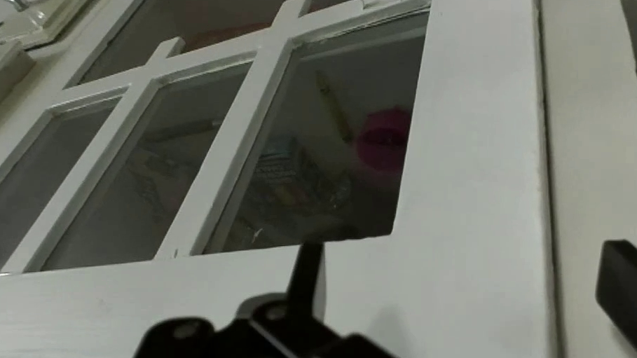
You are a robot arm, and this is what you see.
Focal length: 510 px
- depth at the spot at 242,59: 413 mm
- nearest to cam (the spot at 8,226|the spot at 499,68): The spot at 499,68
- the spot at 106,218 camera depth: 373 mm
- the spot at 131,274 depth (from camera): 276 mm
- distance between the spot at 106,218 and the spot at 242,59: 155 mm
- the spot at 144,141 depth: 423 mm
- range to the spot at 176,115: 434 mm
